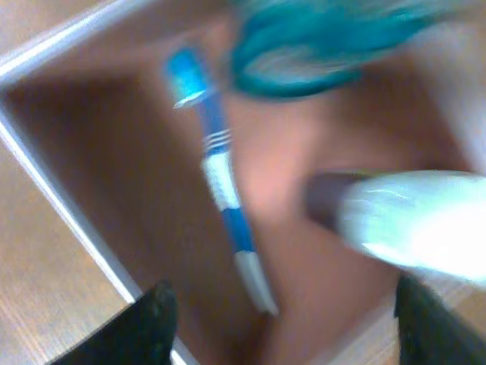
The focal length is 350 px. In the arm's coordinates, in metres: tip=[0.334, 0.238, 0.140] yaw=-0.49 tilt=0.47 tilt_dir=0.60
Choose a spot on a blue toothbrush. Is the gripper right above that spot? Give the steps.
Blue toothbrush: pixel (195, 92)
Spot straight below the gripper: (222, 218)
Offset right in the image ≈ -0.019 m
Offset up in the image ≈ 0.087 m
Image right, in the arm's axes = (cos(yaw), sin(yaw)) = (cos(-0.49), sin(-0.49)) = (0.882, -0.471)
Image up, in the arm's axes = (-sin(yaw), cos(yaw)) = (0.471, 0.882)
Move = offset right × image right + offset up × image up = -0.019 × (0.882, -0.471) + 0.087 × (0.471, 0.882) = (0.024, 0.086) m
New position = tip + move = (0.334, 0.238) + (0.024, 0.086) = (0.358, 0.324) m
Length of the move = √(0.024² + 0.086²) = 0.089 m
Lined up (within 0.02 m)? 0.089 ≥ 0.02, so no
